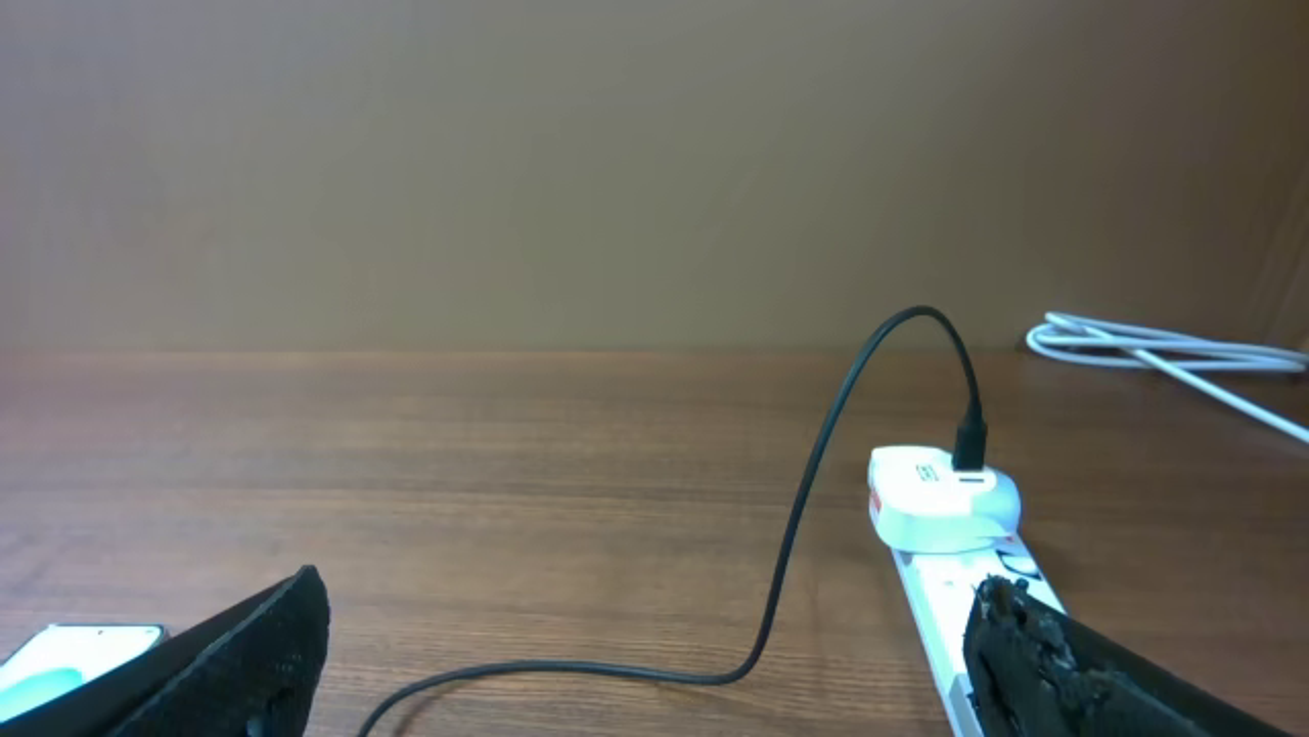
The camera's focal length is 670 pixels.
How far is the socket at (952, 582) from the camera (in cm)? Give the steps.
Real size ≈ 6.7 cm
Edge pixels: (909, 599), (1030, 552)
Size in pixels = √((1030 - 909)² + (599 - 552)²) = 130 px
Distance from the camera = focal length × real size / size in pixels = 670 × 6.7 / 130 = 34.5 cm
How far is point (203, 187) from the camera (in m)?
0.596
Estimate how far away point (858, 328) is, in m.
0.618
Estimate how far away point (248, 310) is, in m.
0.650
